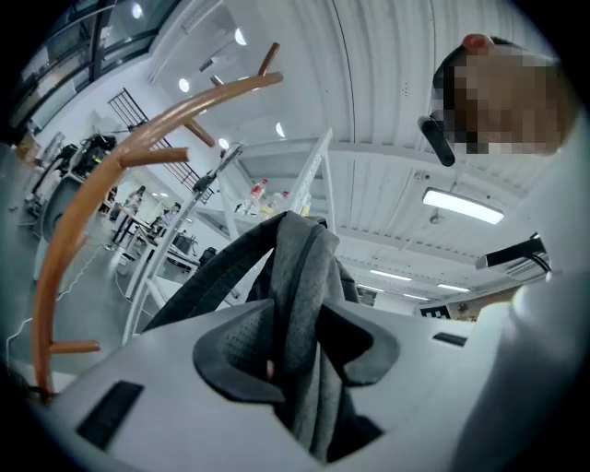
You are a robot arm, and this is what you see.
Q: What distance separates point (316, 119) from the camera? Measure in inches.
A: 47.4 in.
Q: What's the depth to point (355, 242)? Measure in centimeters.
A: 323.0 cm.
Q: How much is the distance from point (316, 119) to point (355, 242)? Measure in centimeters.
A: 277.2 cm.
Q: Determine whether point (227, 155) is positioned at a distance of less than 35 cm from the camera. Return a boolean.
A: False
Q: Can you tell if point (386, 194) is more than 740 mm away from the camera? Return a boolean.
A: True
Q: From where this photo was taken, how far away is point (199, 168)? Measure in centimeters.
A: 428.4 cm.
